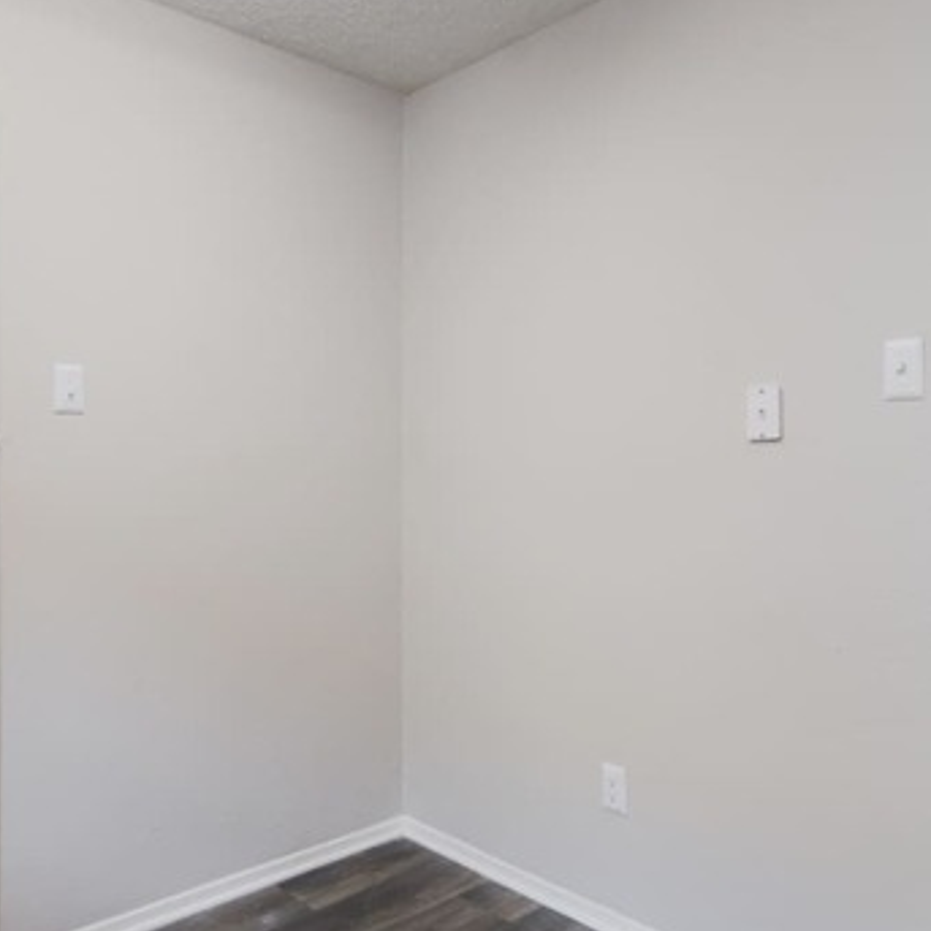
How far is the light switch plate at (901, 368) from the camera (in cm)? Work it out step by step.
Endpoints: (903, 337), (903, 400)
Real size ≈ 12.0 cm
Size in the image = 400 − 337 = 63 px
Focal length ≈ 870 px
Depth = focal length × real size / size in the image = 870 × 12.0 / 63 = 165.7 cm
